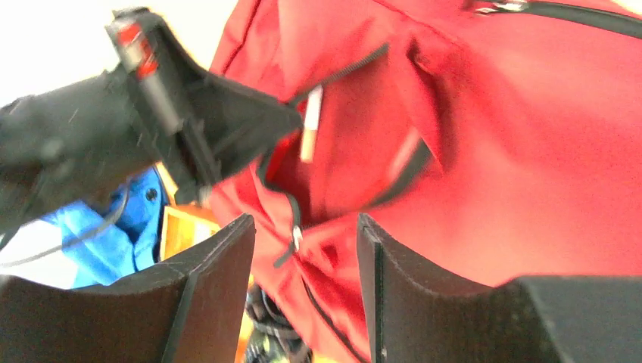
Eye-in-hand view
Should the TCP slide left or right to align with the bag at [478, 143]?
(A) left (B) right
B
Should the TCP slide left or right to align with the zipper at [622, 24]?
(A) right (B) left
A
Quick one: depth of the bag at [478, 143]?
(A) 13.2 cm (B) 22.5 cm (C) 38.2 cm
B
